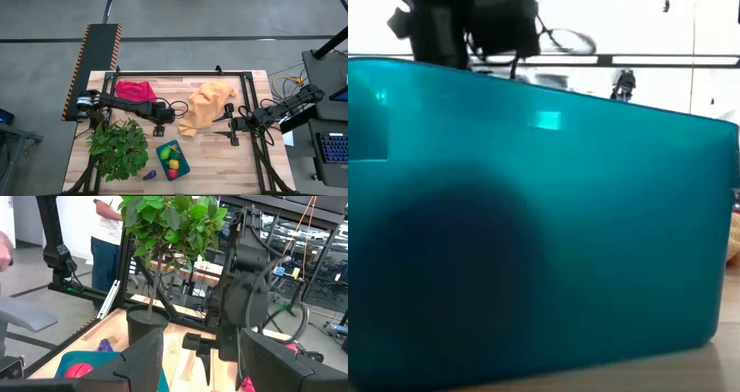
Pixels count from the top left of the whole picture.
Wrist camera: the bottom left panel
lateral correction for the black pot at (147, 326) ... Left
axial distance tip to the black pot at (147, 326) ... 33.7 centimeters
